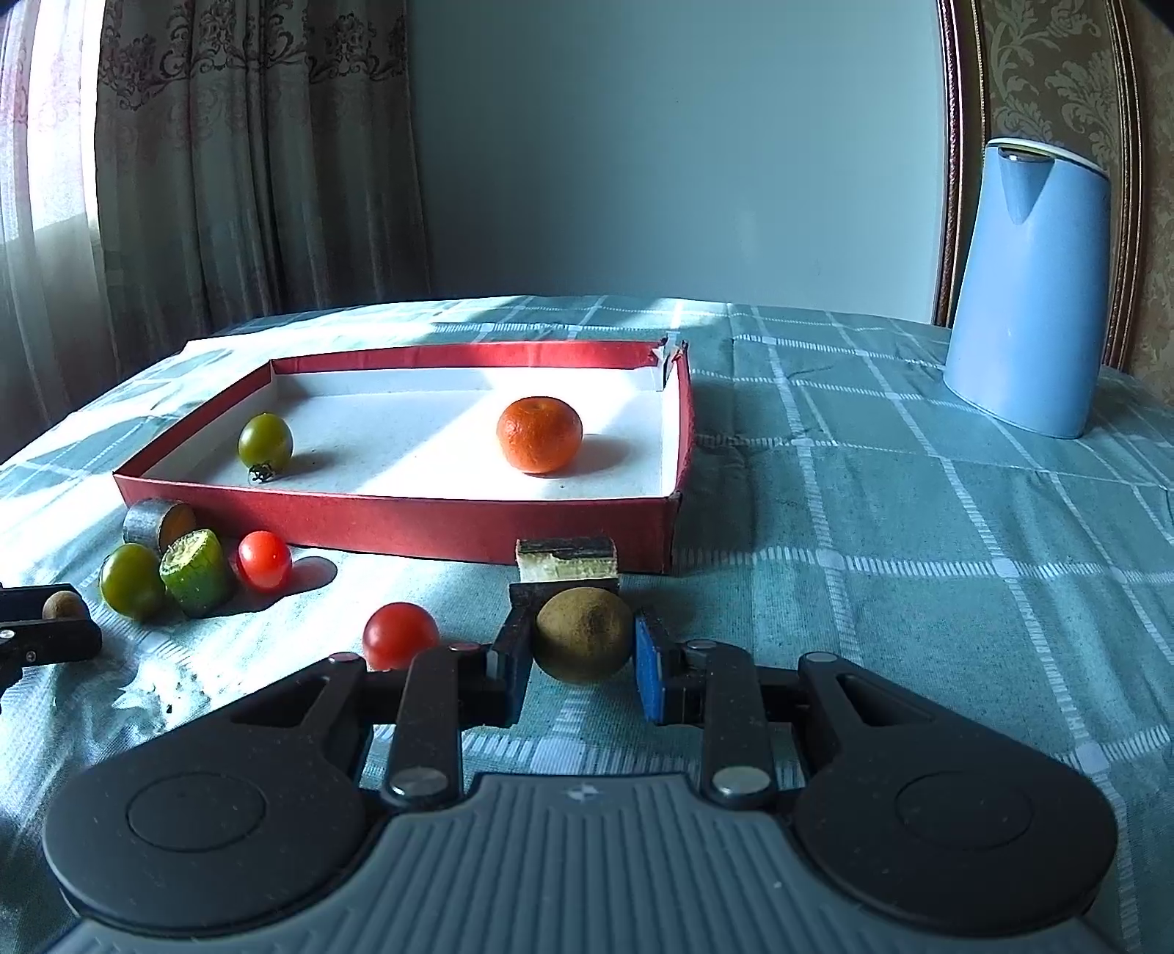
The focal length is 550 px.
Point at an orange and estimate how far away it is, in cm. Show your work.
Pixel: (540, 432)
Edges: (497, 435), (582, 435)
Size in pixels = 582 - 497 = 85 px
Real size ≈ 4.2 cm
Depth = focal length · real size / size in pixels = 550 · 4.2 / 85 = 27.2 cm
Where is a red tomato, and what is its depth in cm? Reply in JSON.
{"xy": [263, 558], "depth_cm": 20.2}
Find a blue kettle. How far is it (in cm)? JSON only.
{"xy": [1033, 299], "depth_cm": 29.1}
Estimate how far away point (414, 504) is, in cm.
20.6
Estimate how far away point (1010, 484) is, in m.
0.251
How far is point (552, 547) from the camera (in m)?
0.182
